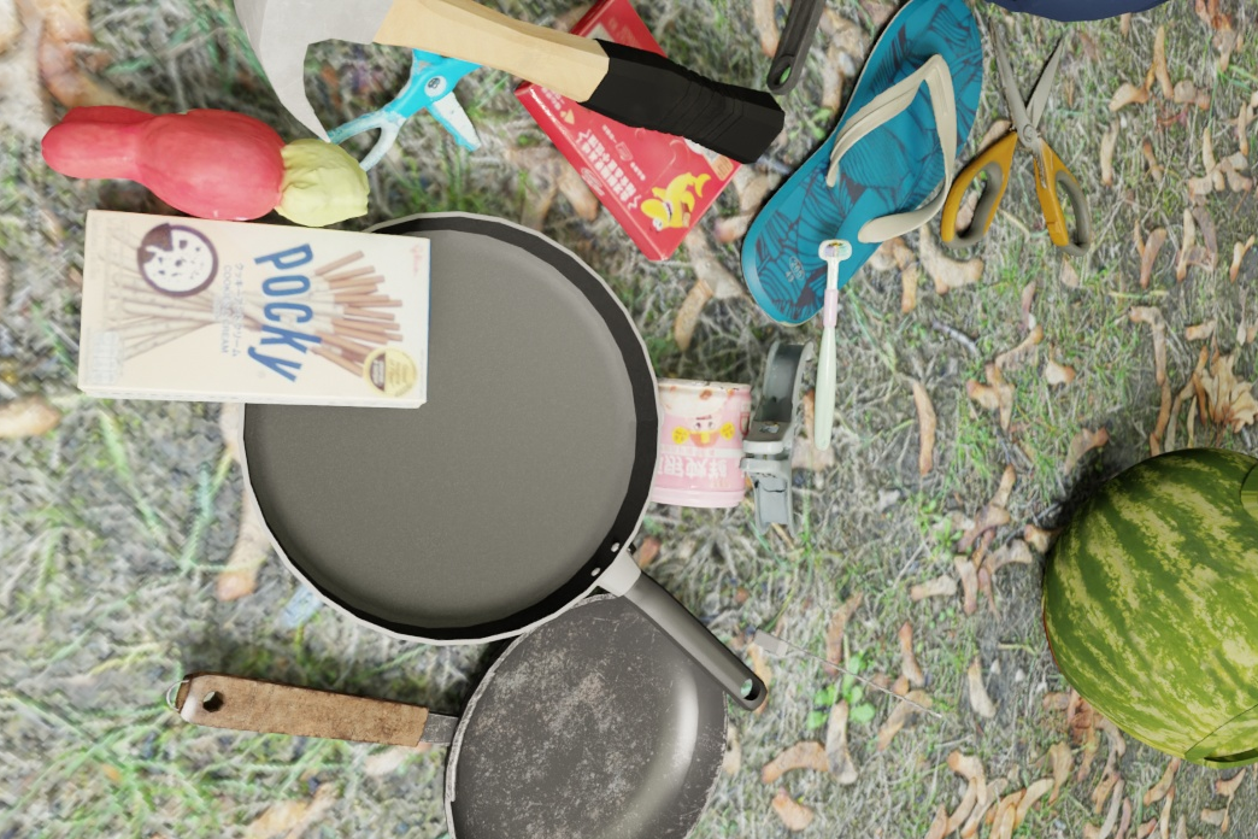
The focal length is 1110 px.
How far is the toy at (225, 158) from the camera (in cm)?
49.4
